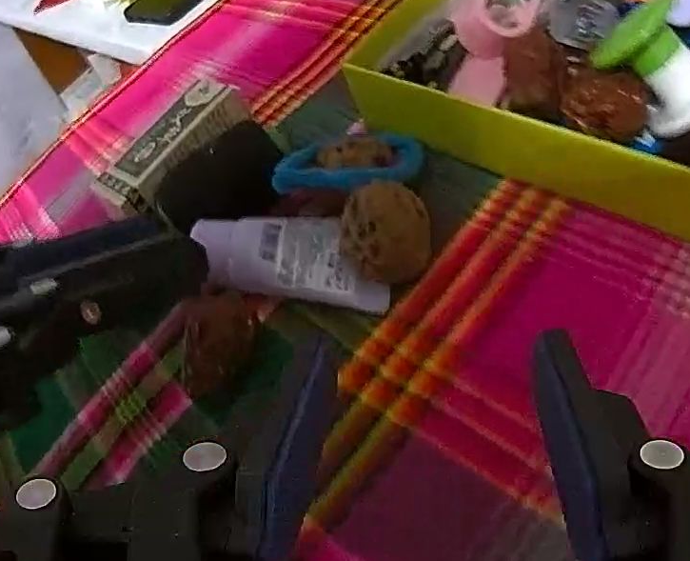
What's the camera's distance to point (635, 383)? -> 14.3cm
I'd like to know the distance between point (86, 42) and point (627, 431). -> 51.8cm
What's the camera's distance to point (151, 368)? -> 20.8cm
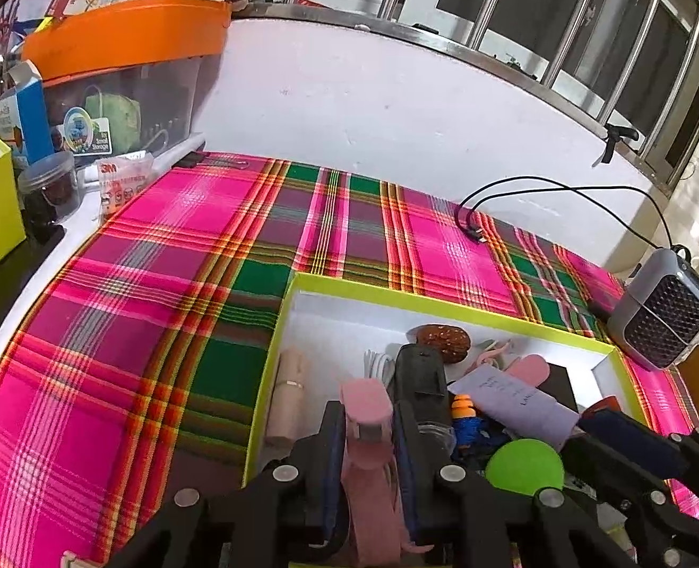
What's the camera's distance to point (491, 452)? -> 12.6cm
I'd like to know the distance between point (402, 156) and point (283, 529). -> 51.9cm
What's the camera's distance to point (498, 59)? -> 40.1cm
